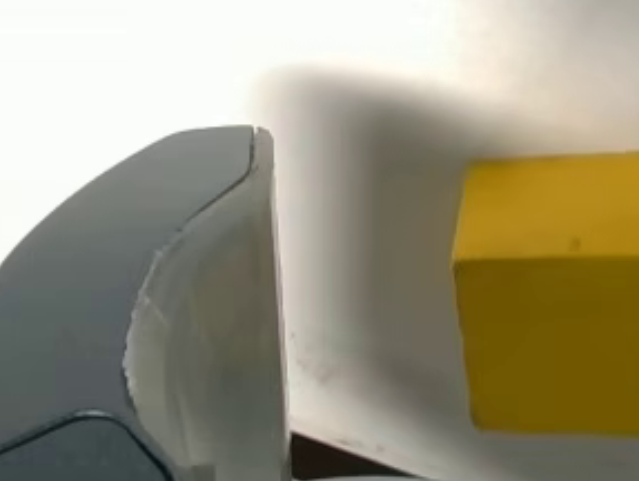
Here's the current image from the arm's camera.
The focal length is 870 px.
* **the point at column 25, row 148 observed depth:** 8.3 inches.
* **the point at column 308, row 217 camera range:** 8.1 inches.
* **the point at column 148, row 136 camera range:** 8.0 inches.
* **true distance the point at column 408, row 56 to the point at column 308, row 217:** 1.8 inches.
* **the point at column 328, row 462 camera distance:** 9.7 inches.
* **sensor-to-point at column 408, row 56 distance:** 7.1 inches.
